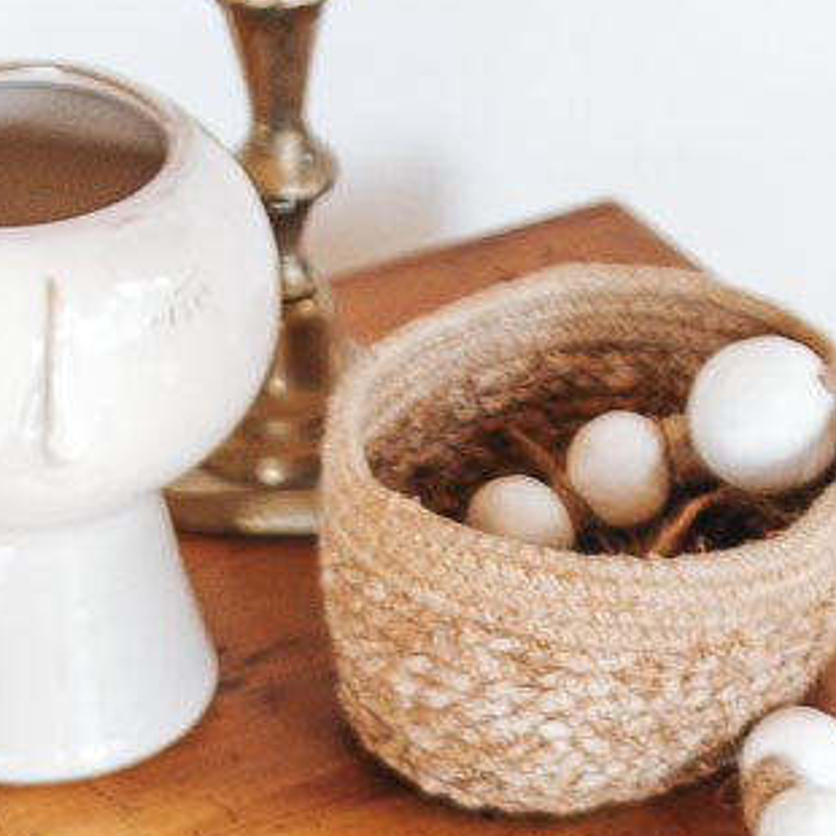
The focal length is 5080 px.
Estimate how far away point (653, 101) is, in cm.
146.4
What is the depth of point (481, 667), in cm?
108.1
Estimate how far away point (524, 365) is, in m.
1.167
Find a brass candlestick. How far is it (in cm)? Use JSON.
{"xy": [279, 128], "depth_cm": 123.1}
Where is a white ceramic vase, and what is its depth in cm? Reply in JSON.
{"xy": [20, 397], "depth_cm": 106.3}
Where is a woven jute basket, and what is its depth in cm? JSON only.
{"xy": [540, 616], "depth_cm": 106.7}
